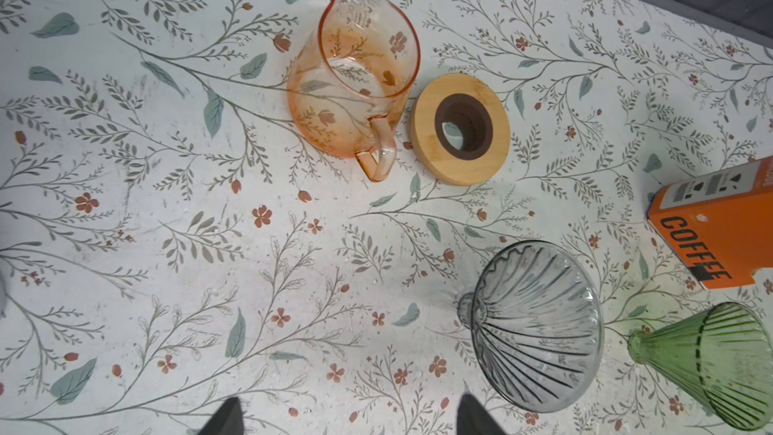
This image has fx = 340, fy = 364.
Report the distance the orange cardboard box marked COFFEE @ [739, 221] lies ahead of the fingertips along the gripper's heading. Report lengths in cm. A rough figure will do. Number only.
23
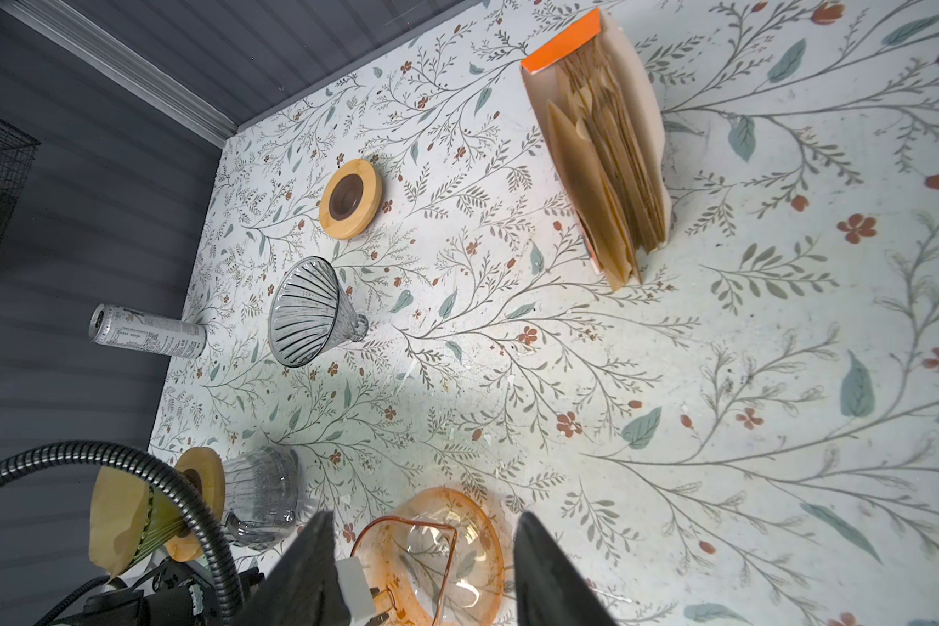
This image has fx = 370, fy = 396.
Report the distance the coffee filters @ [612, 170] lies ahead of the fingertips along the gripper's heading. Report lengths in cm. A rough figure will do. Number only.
20
